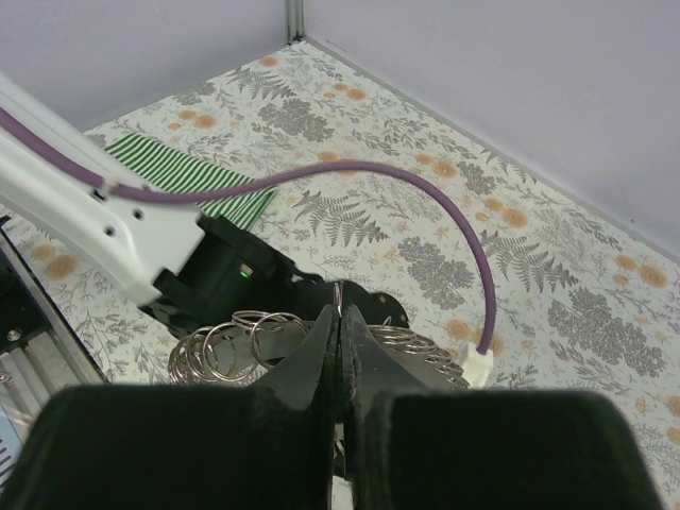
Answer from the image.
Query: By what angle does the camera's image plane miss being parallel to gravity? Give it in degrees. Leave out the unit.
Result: 53
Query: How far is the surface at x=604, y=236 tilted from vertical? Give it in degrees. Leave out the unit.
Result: 90
